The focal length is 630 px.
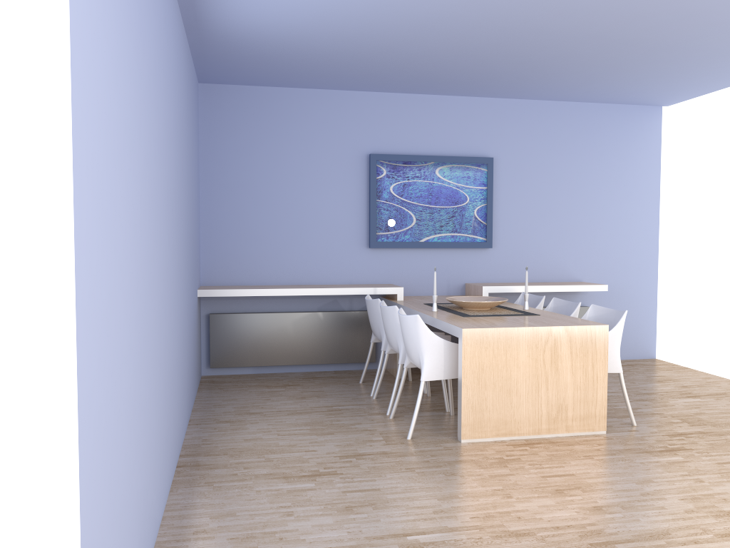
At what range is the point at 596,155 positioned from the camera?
659 cm

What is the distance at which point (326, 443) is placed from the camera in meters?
3.94

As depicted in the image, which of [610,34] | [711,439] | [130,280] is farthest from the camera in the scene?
[610,34]

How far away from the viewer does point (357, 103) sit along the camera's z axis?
6.07 metres

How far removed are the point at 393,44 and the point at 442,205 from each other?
6.40 feet

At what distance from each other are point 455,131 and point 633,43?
199 centimetres

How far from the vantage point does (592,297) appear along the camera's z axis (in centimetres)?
666

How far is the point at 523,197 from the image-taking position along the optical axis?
21.2ft

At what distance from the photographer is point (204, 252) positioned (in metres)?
5.86

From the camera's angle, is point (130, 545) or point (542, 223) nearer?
point (130, 545)

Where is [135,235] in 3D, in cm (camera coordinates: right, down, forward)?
(-80, -13, 220)

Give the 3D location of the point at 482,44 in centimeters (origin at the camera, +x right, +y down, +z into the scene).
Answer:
(86, -168, 463)

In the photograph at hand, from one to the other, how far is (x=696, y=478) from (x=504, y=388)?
1.14m

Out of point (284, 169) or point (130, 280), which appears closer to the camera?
point (130, 280)

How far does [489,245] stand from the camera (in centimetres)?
633

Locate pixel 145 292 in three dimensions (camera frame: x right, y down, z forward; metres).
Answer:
(-0.84, 0.07, 2.40)

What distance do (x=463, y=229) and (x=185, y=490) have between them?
3920 mm

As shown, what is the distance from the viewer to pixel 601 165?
21.7 ft

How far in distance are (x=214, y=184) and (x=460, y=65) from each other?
7.98 feet

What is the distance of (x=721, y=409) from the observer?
475cm

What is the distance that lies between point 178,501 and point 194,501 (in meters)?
0.07

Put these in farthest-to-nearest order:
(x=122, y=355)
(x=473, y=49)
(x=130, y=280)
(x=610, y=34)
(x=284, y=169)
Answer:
1. (x=284, y=169)
2. (x=473, y=49)
3. (x=610, y=34)
4. (x=130, y=280)
5. (x=122, y=355)

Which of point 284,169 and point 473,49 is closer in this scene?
point 473,49
